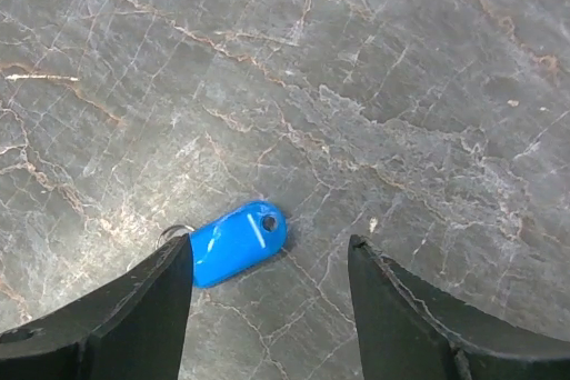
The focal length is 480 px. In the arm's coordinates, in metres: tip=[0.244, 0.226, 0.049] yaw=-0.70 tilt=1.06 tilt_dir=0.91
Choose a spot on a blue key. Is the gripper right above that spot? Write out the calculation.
Blue key: pixel (239, 240)
Going straight down, the gripper lands at: (276, 250)
Gap right in the image ≈ -0.014 m
Gap up in the image ≈ 0.004 m
Image right, in the arm's axes = (cos(yaw), sin(yaw)) = (cos(-0.70), sin(-0.70)) = (0.765, -0.644)
Image up, in the arm's axes = (-sin(yaw), cos(yaw)) = (0.644, 0.765)
Move = gap right × image right + gap up × image up = -0.014 × (0.765, -0.644) + 0.004 × (0.644, 0.765) = (-0.008, 0.012) m
Goal = tip + move = (0.244, 0.226) + (-0.008, 0.012) = (0.236, 0.238) m
Length of the move = √((-0.008)² + 0.012²) = 0.014 m
Lined up (within 0.02 m)? 0.014 < 0.02, so yes
